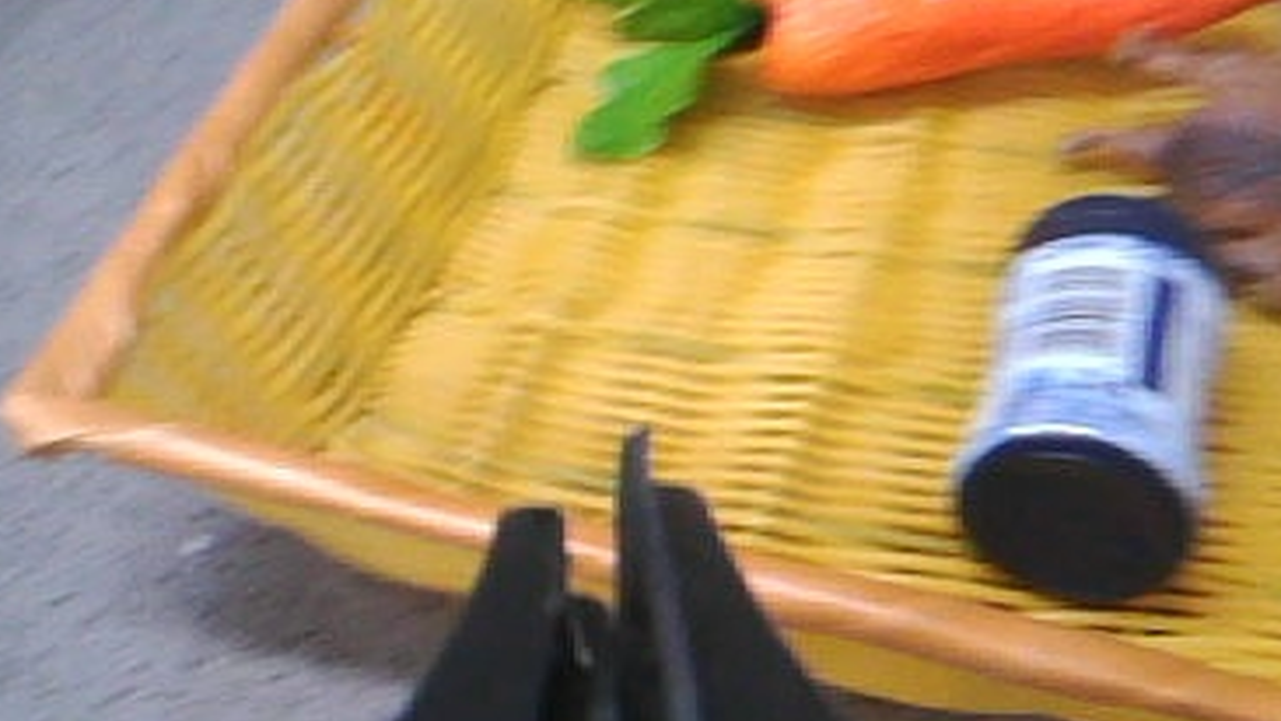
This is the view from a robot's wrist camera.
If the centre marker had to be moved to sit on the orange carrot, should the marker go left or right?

right

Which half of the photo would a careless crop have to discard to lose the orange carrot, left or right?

right

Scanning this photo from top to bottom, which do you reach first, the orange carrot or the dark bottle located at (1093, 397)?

the orange carrot

